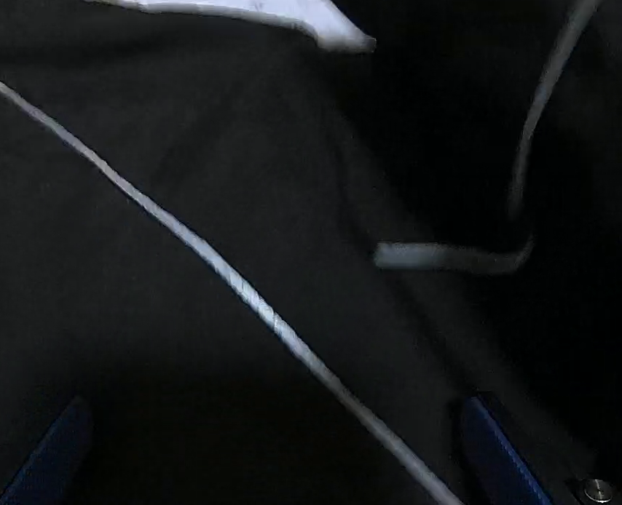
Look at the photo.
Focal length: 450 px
Checking: how far is the spot at pixel column 349, row 204 from my camera right now in cm? No need to be exact. Reply in plain English. -> The spot at pixel column 349, row 204 sits about 15 centimeters away.
What's the z-distance of the spot at pixel column 13, row 170 from the camera in cm? No need to be exact. Reply in plain English. -> That's 12 centimeters.
Does the spot at pixel column 315, row 393 sit beyond the 5.7 centimeters mark from the camera? Reply YES or NO. -> YES.
How far off is the spot at pixel column 56, row 47 from whoever took this picture in cm? No need to be exact. Reply in plain English. -> The spot at pixel column 56, row 47 sits about 16 centimeters away.
How far back from the lens is the spot at pixel column 242, row 402 in cm? No need to be exact. Reply in plain English. -> 11 centimeters.
